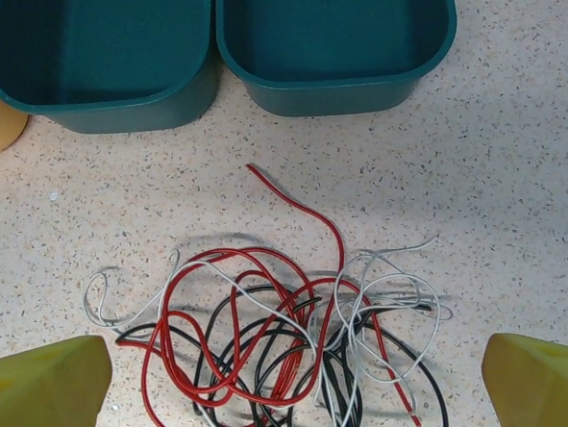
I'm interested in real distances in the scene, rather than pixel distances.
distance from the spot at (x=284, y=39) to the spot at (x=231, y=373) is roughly 26.9 cm
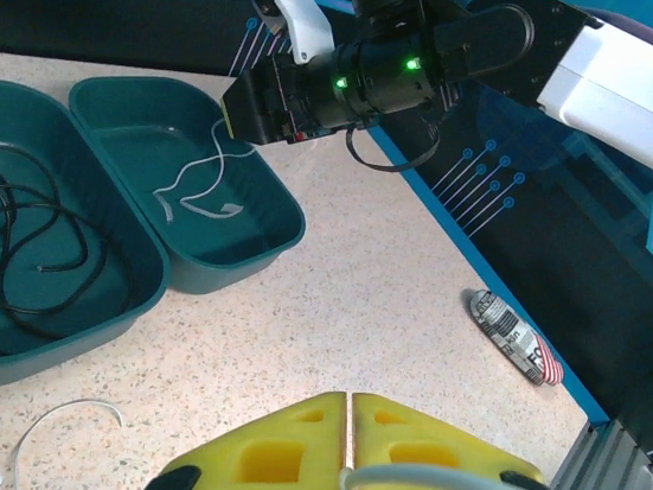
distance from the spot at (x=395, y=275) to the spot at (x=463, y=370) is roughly 15.0 cm
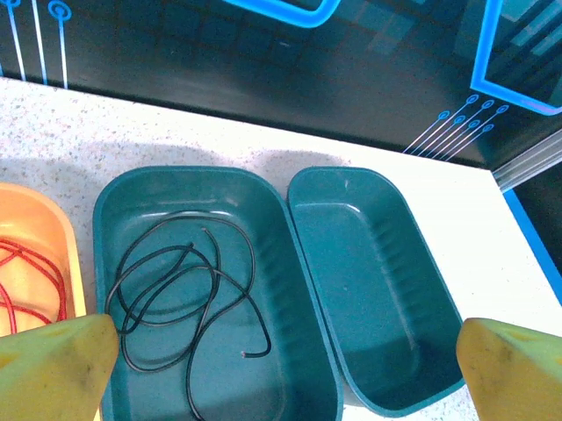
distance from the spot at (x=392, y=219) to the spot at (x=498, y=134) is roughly 33.2 cm
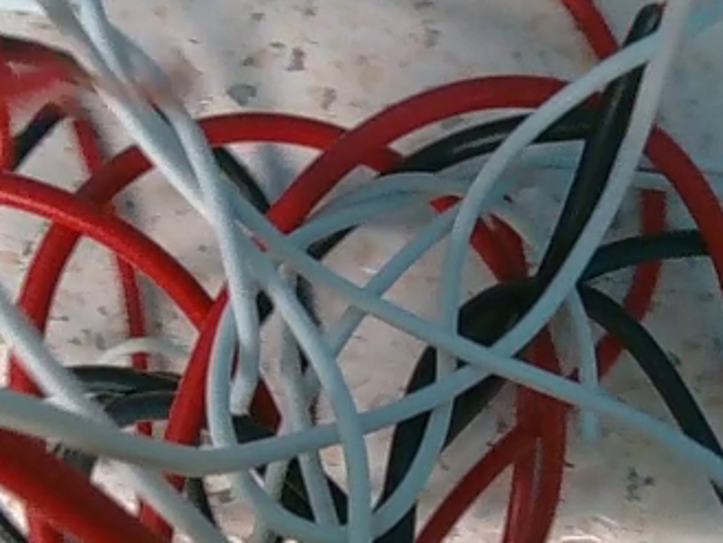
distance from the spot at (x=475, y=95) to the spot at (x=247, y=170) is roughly 3.6 cm
